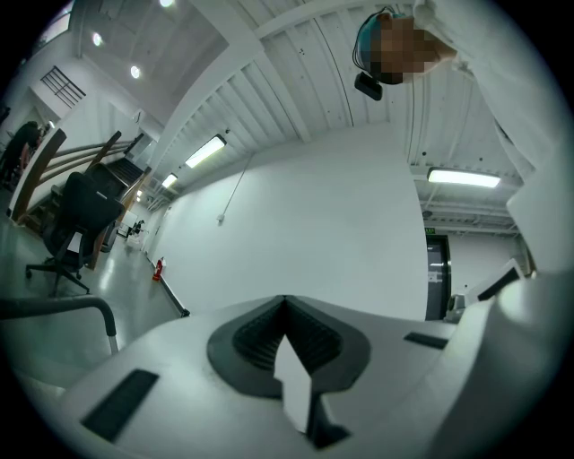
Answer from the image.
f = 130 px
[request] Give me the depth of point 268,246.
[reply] Close to 1079 millimetres.
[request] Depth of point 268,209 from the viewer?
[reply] About 1270 millimetres.
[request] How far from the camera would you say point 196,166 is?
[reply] 2564 millimetres from the camera.
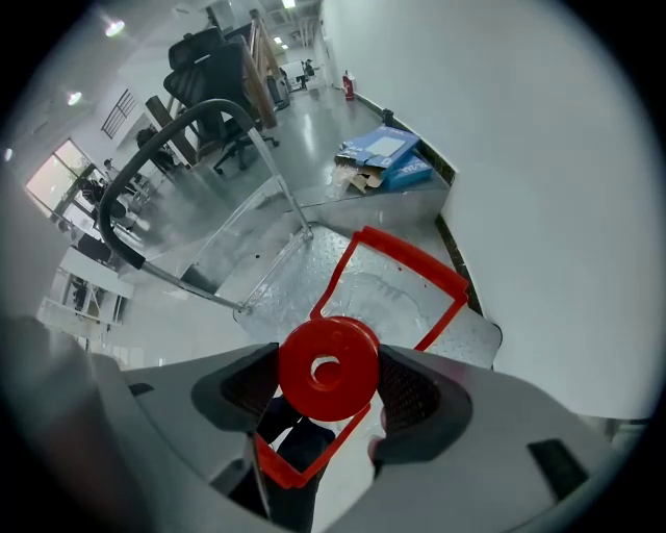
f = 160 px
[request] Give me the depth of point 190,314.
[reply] Close to 942 millimetres.
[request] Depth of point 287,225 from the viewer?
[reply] About 840 millimetres.
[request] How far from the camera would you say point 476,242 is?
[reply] 596 millimetres from the camera.
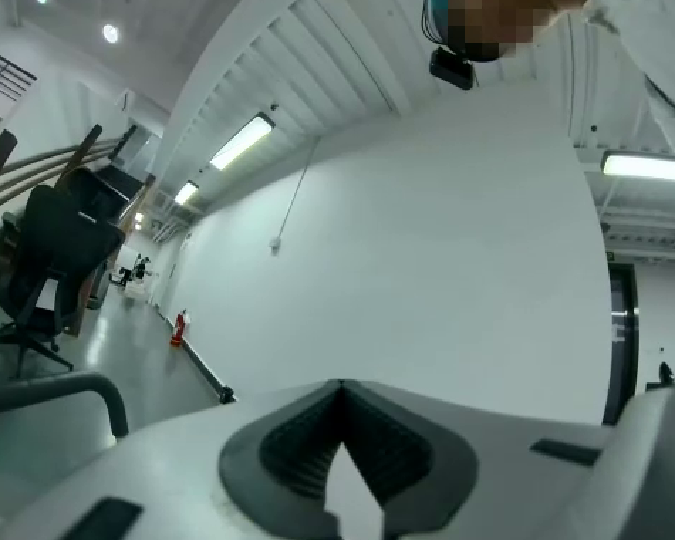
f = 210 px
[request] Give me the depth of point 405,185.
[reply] Close to 1142 millimetres.
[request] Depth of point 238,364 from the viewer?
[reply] About 1448 millimetres.
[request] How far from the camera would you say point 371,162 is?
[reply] 1391 millimetres from the camera.
